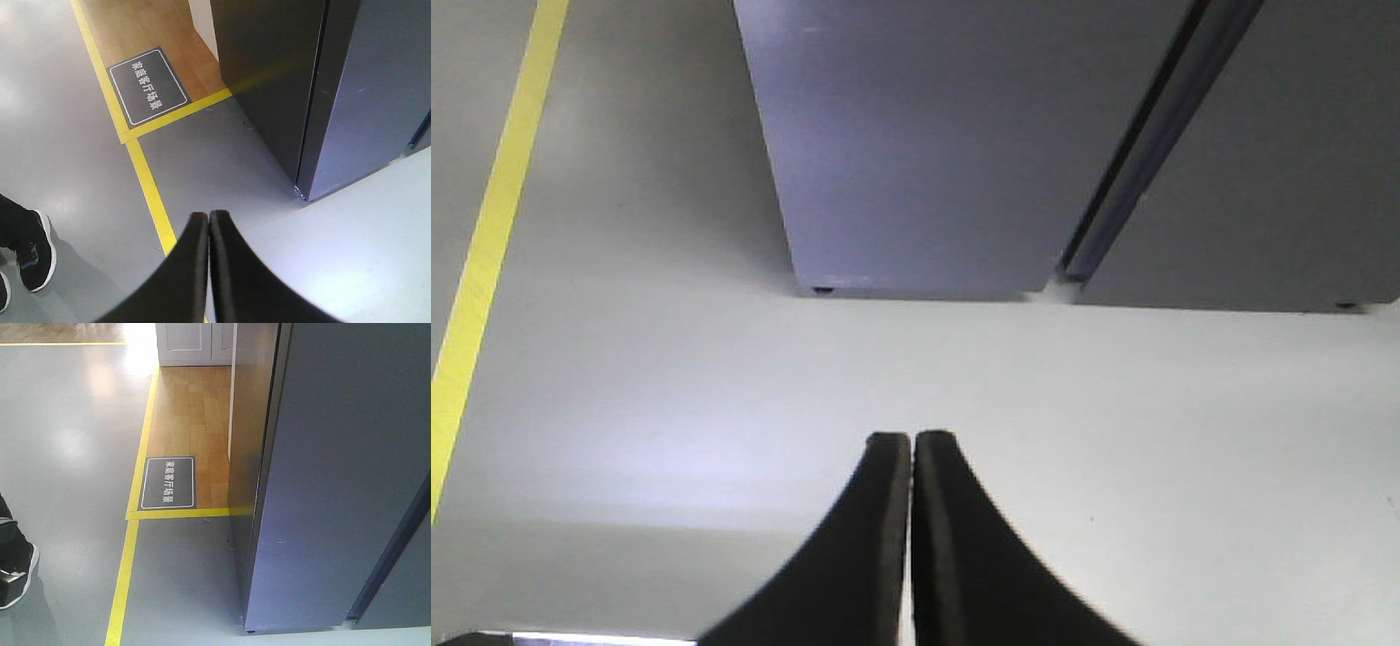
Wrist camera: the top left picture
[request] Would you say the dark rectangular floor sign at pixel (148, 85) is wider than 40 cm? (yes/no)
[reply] no
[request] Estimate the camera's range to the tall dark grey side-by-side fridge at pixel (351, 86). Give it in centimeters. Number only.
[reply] 65.2
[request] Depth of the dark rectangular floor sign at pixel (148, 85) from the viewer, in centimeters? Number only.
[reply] 152.6
